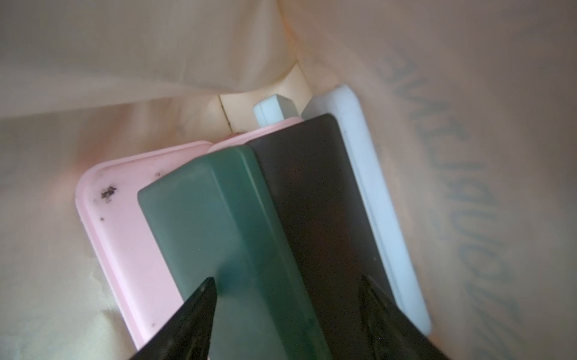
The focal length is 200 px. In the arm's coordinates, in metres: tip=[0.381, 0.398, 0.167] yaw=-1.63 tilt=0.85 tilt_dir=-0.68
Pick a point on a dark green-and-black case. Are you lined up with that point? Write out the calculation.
Dark green-and-black case: at (218, 217)
Where the gripper would land, going straight down: (284, 290)
Gap right in the picture ≈ -0.032 m
Gap up in the picture ≈ 0.031 m
Picture right, in the arm's axes = (cos(yaw), sin(yaw)) = (cos(-1.63), sin(-1.63)) = (-0.059, -0.998)
Picture up, in the arm's axes = (-sin(yaw), cos(yaw)) = (0.998, -0.059)
Move = gap right * picture right + gap up * picture up = -0.032 * (-0.059, -0.998) + 0.031 * (0.998, -0.059) = (0.033, 0.030) m
Target = tip + move = (0.381, 0.398) + (0.033, 0.030) = (0.414, 0.428) m
Distance to move = sqrt(0.033^2 + 0.030^2) = 0.045 m
Lined up (within 0.02 m)? 0.045 >= 0.02, so no
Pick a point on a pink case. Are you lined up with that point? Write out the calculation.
Pink case: at (125, 217)
Where the gripper would land, going straight down: (284, 290)
Gap right in the picture ≈ -0.070 m
Gap up in the picture ≈ 0.031 m
Picture right, in the arm's axes = (cos(yaw), sin(yaw)) = (cos(-1.63), sin(-1.63)) = (-0.059, -0.998)
Picture up, in the arm's axes = (-sin(yaw), cos(yaw)) = (0.998, -0.059)
Move = gap right * picture right + gap up * picture up = -0.070 * (-0.059, -0.998) + 0.031 * (0.998, -0.059) = (0.035, 0.068) m
Target = tip + move = (0.381, 0.398) + (0.035, 0.068) = (0.416, 0.466) m
Distance to move = sqrt(0.035^2 + 0.068^2) = 0.076 m
Lined up (within 0.02 m)? 0.076 >= 0.02, so no
